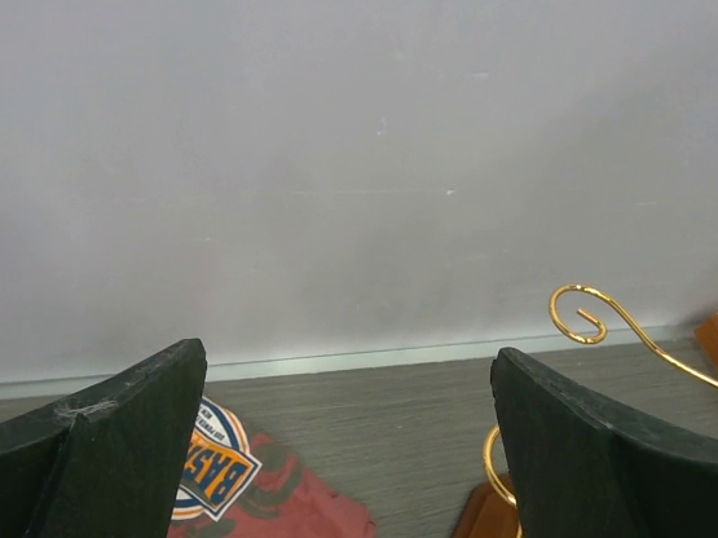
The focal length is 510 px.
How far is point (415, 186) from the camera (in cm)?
39.5
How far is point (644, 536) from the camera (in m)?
0.072
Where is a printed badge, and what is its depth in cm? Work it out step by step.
Location: (220, 466)
Edges: (209, 515), (234, 416)
Apparent size = √((234 - 209)² + (515 - 416)²) = 102 px
Real size ≈ 9.2 cm
Distance from the camera = focal length · real size / apparent size = 510 · 9.2 / 102 = 46.0 cm
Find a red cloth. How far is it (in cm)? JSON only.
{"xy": [260, 530], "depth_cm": 43.9}
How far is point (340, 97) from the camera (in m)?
0.321
